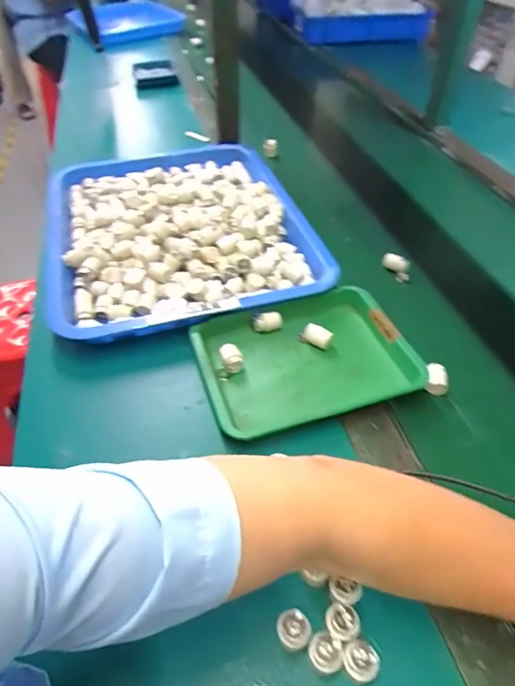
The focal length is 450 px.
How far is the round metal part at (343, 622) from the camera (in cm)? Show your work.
Opposite edges: (342, 604), (342, 641)
Physical size ≈ 2.5 cm
Size in pixels = 641 - 604 = 37 px
Distance from the camera = focal length * physical size / size in pixels = 450 * 2.5 / 37 = 30.4 cm
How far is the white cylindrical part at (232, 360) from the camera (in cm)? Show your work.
Opposite edges: (230, 343), (230, 374)
Physical size ≈ 3.3 cm
Size in pixels = 374 - 343 = 31 px
Distance from the camera = focal length * physical size / size in pixels = 450 * 3.3 / 31 = 47.9 cm
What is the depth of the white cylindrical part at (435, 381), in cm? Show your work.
Opposite edges: (437, 363), (437, 396)
Physical size ≈ 3.5 cm
Size in pixels = 396 - 363 = 33 px
Distance from the camera = focal length * physical size / size in pixels = 450 * 3.5 / 33 = 47.7 cm
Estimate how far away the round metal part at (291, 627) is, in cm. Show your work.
Opposite edges: (294, 608), (294, 652)
Physical size ≈ 2.9 cm
Size in pixels = 652 - 608 = 44 px
Distance from the camera = focal length * physical size / size in pixels = 450 * 2.9 / 44 = 29.7 cm
